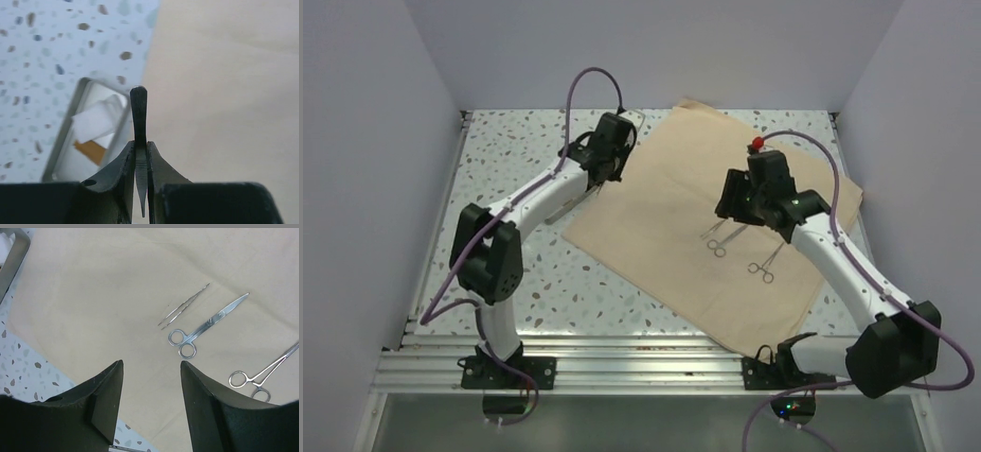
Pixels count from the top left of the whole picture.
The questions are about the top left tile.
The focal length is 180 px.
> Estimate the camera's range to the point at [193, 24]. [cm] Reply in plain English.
The estimated depth of the point at [193, 24] from the camera is 26.5 cm.
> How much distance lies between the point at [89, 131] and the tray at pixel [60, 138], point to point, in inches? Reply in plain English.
The real-world distance between the point at [89, 131] and the tray at pixel [60, 138] is approximately 2.1 in.
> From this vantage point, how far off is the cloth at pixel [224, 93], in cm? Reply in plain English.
Measured from the camera, the cloth at pixel [224, 93] is 26.1 cm away.
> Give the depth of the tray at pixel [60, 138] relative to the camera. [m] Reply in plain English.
From the lens, the tray at pixel [60, 138] is about 0.303 m away.
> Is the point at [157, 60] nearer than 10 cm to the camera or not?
Nope
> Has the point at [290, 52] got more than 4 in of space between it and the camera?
Yep
